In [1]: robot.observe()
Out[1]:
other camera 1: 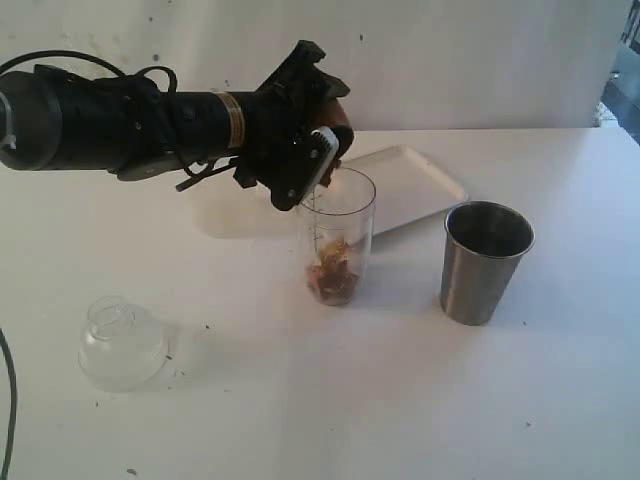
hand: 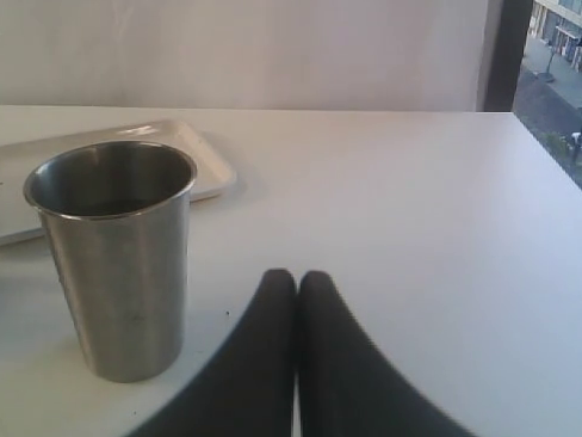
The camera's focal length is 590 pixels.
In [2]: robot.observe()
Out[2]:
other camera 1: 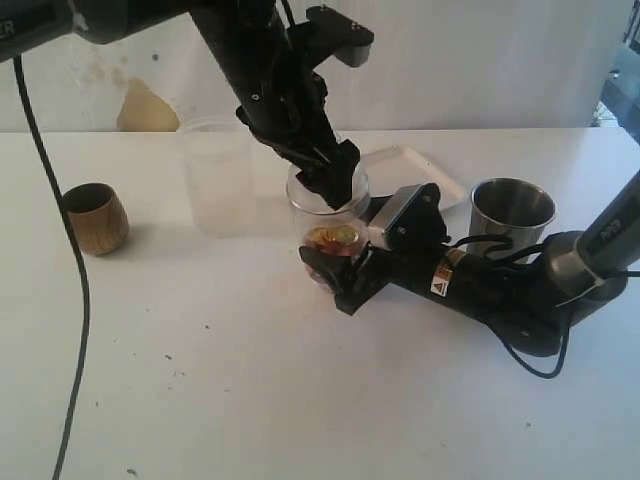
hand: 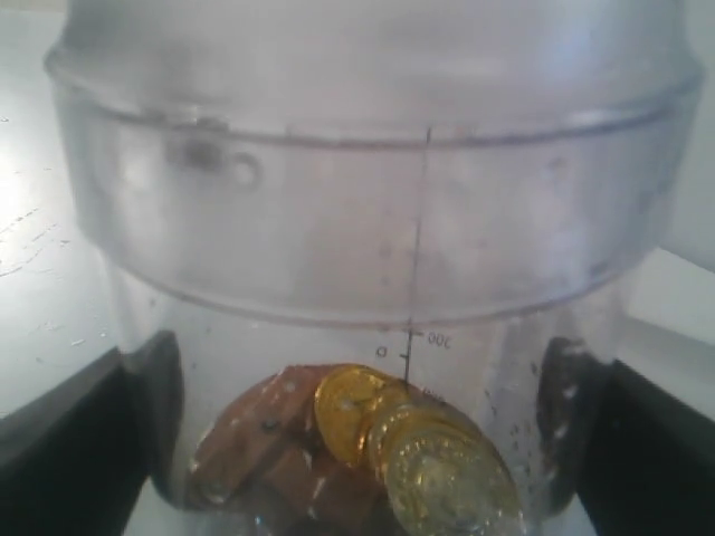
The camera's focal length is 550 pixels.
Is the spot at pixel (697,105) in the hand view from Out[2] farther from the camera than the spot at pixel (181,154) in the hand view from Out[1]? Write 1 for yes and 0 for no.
1

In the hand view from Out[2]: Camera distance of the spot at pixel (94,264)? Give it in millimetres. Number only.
285

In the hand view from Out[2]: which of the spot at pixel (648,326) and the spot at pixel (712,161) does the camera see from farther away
spot at pixel (712,161)

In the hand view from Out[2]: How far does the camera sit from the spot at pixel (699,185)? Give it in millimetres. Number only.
412

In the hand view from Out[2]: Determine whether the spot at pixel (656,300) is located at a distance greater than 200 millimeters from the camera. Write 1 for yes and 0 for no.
1

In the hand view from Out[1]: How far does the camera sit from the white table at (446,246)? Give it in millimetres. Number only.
490

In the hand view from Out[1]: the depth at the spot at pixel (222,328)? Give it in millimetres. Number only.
405

